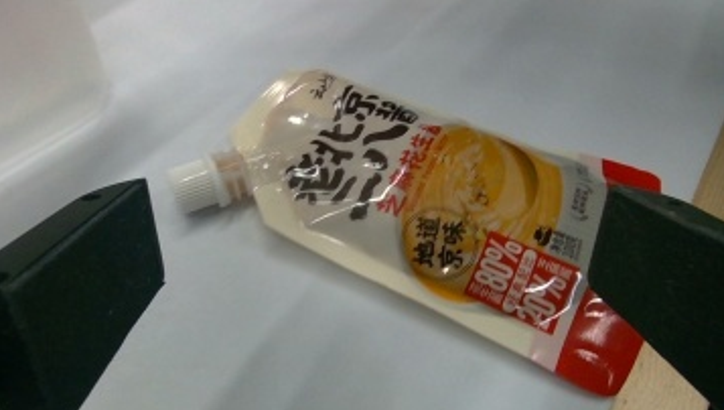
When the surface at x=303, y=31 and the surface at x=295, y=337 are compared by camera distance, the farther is the surface at x=303, y=31.
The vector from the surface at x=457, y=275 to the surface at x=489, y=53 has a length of 14.0 cm.
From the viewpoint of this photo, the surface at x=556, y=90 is 22.0 cm away.
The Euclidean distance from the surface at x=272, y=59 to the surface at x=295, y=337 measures 14.1 cm.
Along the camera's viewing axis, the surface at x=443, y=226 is 14.8 cm out.
